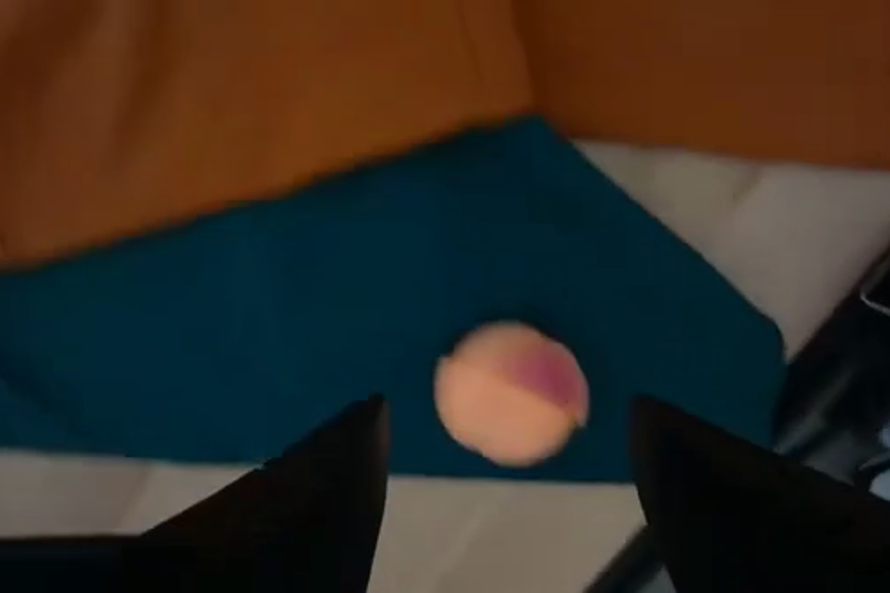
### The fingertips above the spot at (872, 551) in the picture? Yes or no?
yes

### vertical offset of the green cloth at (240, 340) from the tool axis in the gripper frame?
down: 3.4 centimetres

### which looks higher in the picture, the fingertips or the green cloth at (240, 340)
the green cloth at (240, 340)

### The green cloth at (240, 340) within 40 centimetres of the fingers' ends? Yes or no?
yes

